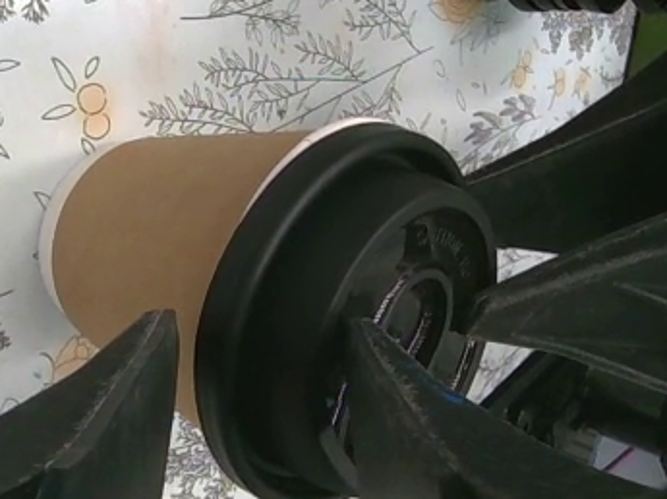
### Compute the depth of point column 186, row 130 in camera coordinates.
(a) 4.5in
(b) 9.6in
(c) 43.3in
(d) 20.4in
b

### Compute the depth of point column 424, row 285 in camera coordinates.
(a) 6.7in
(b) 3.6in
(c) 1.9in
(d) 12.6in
a

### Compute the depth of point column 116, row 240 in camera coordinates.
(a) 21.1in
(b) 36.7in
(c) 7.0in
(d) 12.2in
c

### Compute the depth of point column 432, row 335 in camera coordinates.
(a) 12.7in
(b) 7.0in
b

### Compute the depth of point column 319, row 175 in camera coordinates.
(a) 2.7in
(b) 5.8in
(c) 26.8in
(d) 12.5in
b

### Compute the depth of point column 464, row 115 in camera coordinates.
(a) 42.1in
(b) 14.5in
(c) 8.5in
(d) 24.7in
b

